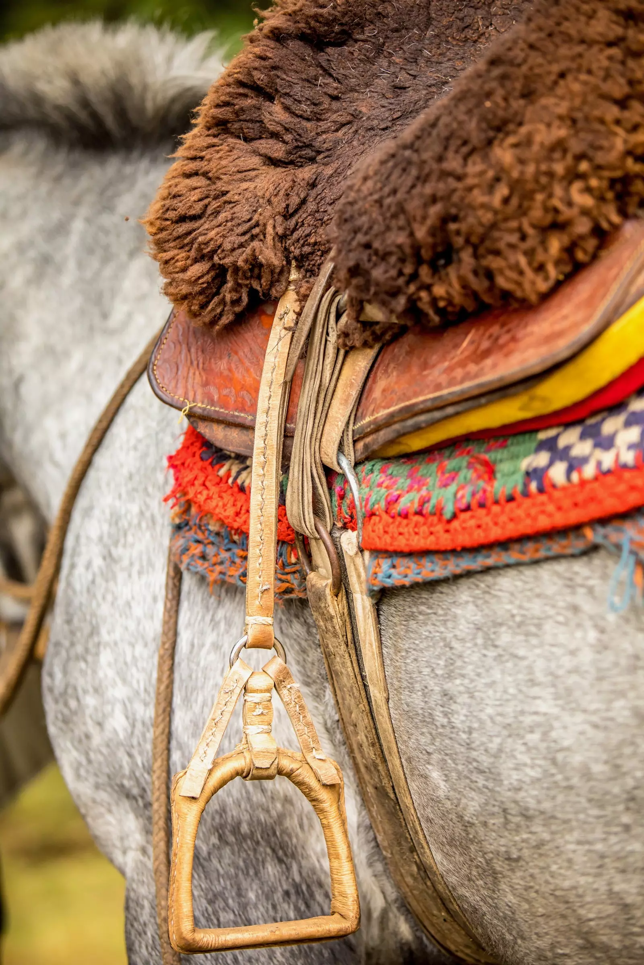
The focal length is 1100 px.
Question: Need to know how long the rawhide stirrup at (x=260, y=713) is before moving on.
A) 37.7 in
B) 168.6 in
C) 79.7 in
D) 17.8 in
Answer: D

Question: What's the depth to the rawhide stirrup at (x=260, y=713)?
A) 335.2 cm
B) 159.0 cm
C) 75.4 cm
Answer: C

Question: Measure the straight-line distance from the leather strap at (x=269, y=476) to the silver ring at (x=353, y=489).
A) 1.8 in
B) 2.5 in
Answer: B

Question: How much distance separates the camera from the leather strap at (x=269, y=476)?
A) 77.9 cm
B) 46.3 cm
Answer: A

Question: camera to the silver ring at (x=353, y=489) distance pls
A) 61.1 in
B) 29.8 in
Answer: B

